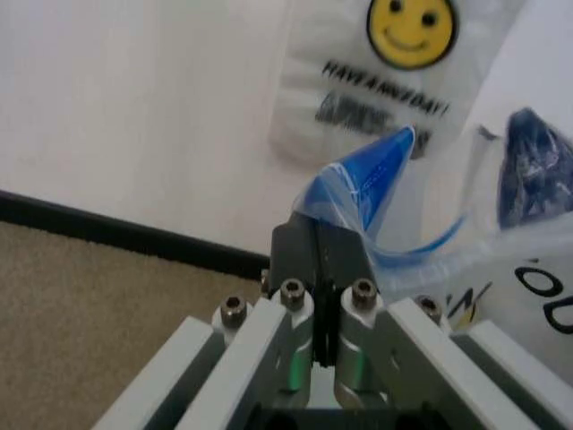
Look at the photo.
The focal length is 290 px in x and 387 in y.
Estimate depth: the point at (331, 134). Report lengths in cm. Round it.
45 cm
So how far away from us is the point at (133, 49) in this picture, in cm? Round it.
40 cm
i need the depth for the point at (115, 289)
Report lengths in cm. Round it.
50 cm
